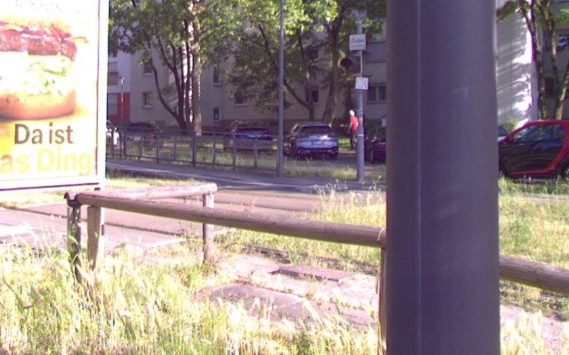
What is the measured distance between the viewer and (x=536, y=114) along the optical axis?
40.7m

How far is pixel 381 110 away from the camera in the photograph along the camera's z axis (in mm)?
47049

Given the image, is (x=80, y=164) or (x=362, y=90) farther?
(x=362, y=90)

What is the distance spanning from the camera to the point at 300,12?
30.1 meters

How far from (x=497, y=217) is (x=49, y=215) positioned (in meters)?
6.47

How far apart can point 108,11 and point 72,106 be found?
0.97m

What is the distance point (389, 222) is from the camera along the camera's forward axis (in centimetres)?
897

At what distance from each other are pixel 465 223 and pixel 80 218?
5188mm

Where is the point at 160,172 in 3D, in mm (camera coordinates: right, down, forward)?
(-3168, -129, 17065)

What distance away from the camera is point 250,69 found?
41.5 meters

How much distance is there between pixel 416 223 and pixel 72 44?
4.92m

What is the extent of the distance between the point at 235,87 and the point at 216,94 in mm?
4176

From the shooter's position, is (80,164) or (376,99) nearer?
(80,164)

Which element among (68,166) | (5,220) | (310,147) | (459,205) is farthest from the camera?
(310,147)

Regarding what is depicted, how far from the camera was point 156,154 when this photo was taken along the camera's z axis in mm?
19057

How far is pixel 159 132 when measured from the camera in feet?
62.1

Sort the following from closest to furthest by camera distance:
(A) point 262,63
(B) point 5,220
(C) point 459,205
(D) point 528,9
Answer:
(B) point 5,220
(C) point 459,205
(D) point 528,9
(A) point 262,63

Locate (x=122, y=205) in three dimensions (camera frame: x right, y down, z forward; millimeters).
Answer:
(-2690, 469, 11037)

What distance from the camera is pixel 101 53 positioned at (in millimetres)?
5982

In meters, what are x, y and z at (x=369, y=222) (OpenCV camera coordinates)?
(1.08, 0.55, 9.23)

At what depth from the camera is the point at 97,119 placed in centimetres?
599

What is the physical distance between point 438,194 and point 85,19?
310 inches

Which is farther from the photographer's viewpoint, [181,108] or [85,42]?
[181,108]
